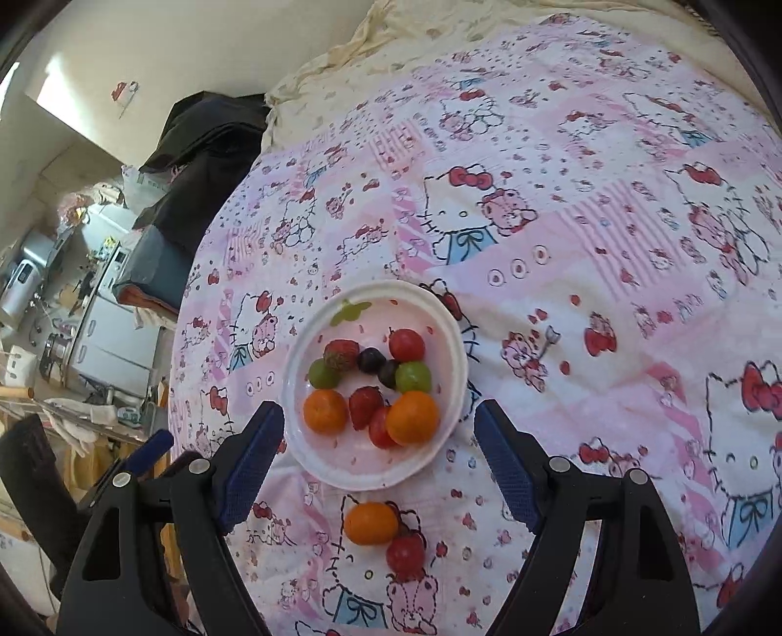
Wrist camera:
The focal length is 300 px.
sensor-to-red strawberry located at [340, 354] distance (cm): 27.7
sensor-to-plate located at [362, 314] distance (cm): 31.6
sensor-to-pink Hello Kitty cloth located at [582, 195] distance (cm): 20.7
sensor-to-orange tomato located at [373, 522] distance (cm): 19.4
